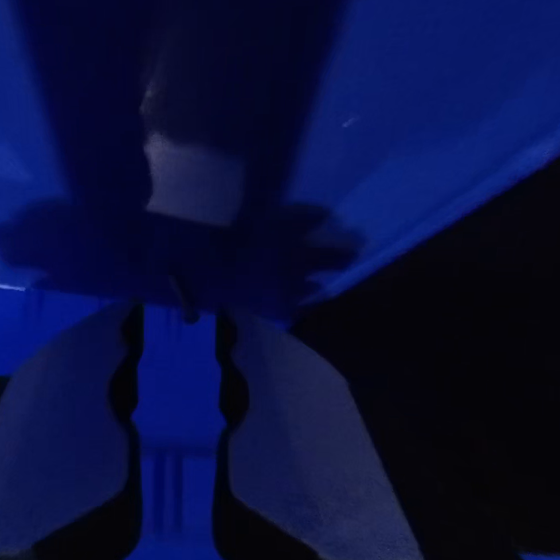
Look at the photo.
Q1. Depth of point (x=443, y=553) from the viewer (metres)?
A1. Around 0.066 metres

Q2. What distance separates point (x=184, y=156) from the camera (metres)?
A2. Around 0.097 metres

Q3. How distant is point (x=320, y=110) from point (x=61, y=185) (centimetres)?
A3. Around 5.6 centimetres

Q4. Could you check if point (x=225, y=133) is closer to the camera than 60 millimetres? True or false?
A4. False

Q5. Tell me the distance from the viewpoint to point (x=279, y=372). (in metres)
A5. Around 0.098 metres

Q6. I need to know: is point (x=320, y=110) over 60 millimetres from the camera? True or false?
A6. True

